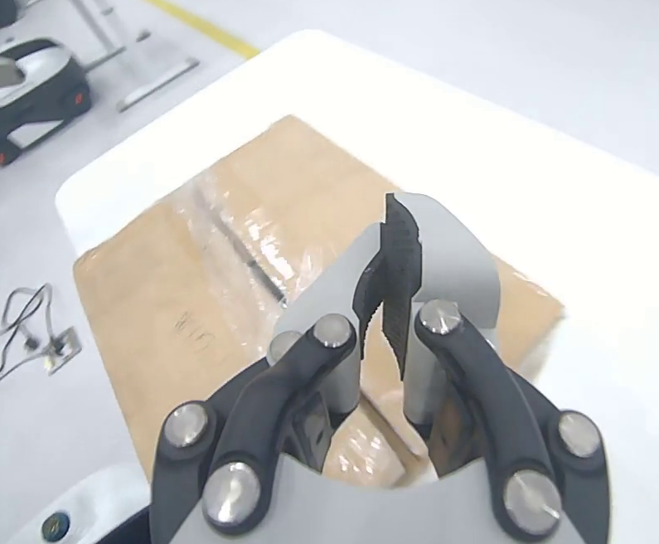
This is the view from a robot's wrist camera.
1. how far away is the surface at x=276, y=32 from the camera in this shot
~6.9ft
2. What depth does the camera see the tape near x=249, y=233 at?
~1.1ft
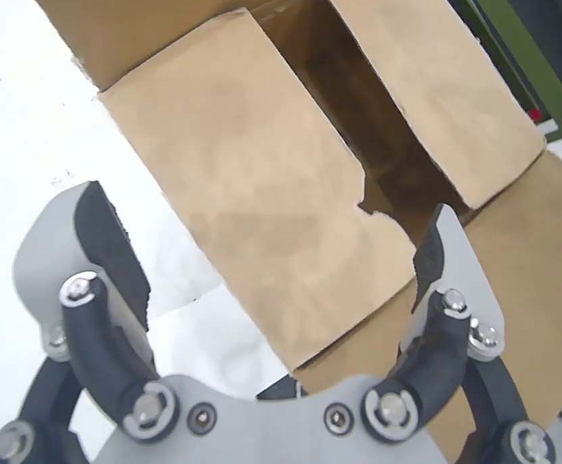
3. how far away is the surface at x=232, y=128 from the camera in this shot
~0.7ft
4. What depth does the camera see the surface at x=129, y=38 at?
~0.6ft
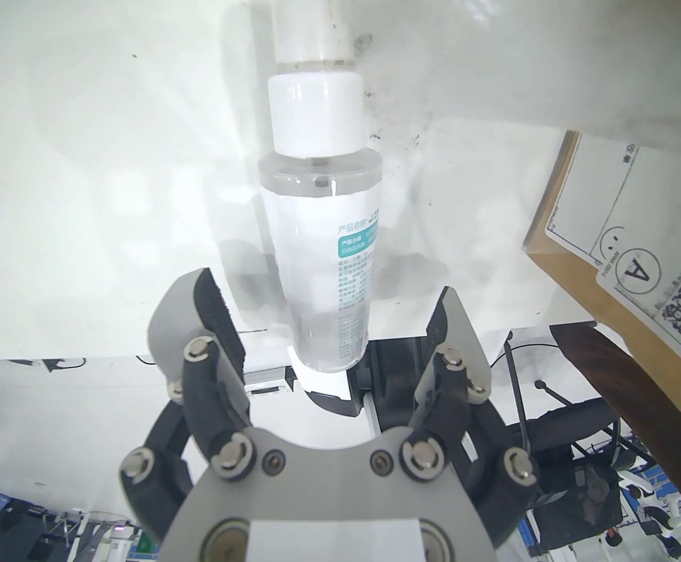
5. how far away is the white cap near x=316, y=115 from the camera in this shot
~0.2ft
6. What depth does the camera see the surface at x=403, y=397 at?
~2.3ft
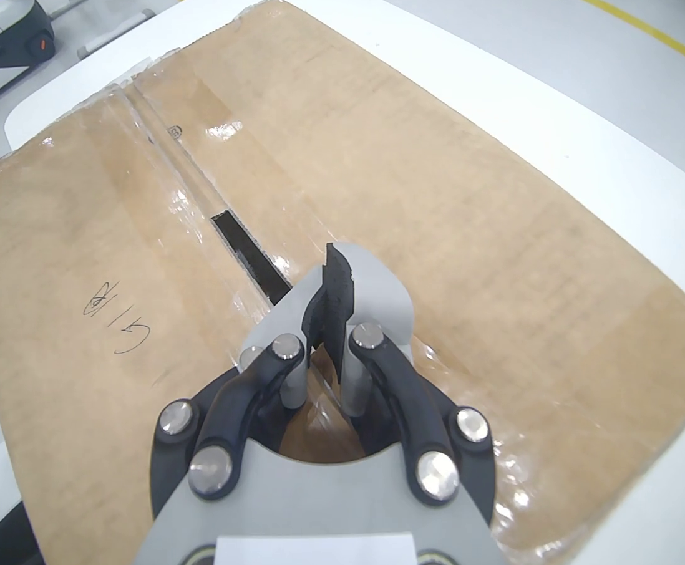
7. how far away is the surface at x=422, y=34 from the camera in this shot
~1.3ft
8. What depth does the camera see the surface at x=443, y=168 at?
~0.4ft
